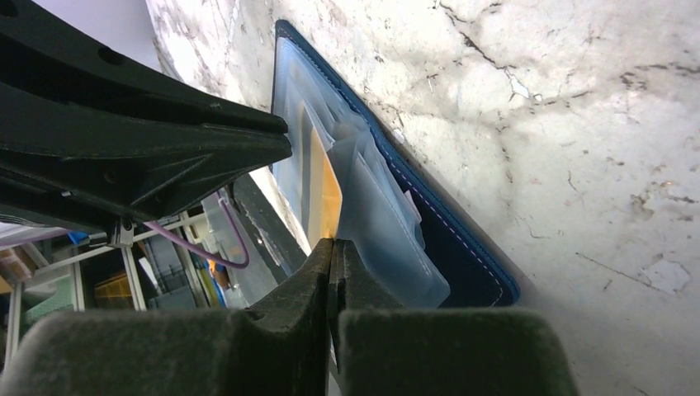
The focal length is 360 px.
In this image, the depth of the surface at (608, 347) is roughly 8.5cm.
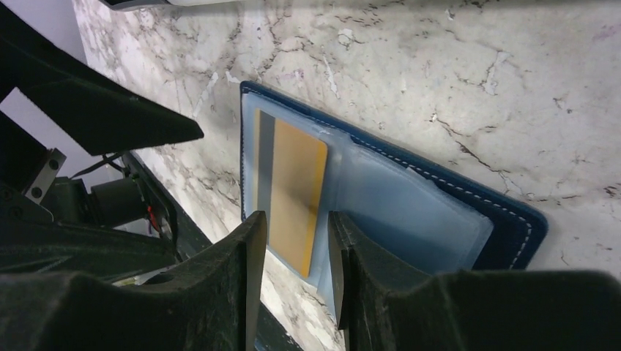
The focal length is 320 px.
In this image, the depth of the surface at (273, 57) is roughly 16.3cm.
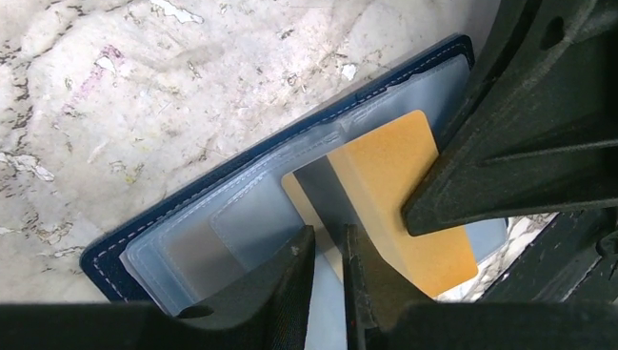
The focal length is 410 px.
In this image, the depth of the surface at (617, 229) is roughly 25.7cm.
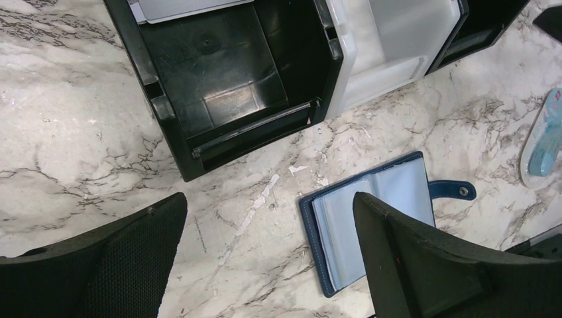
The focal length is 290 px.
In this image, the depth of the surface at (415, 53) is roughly 26.3cm.
